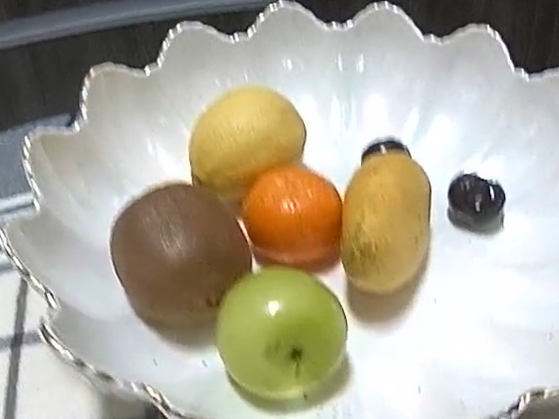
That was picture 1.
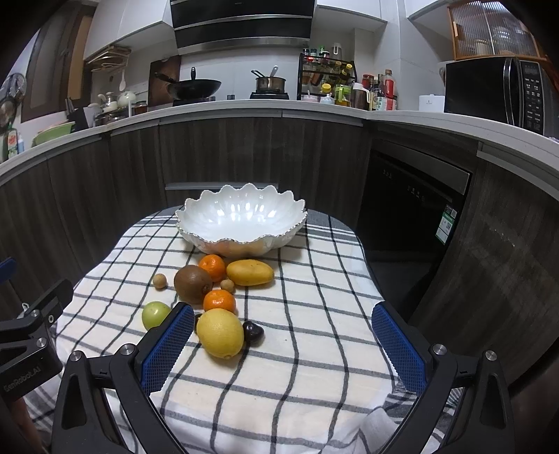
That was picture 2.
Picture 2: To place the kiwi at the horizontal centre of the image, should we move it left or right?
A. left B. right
B. right
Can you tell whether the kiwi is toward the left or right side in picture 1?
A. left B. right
A. left
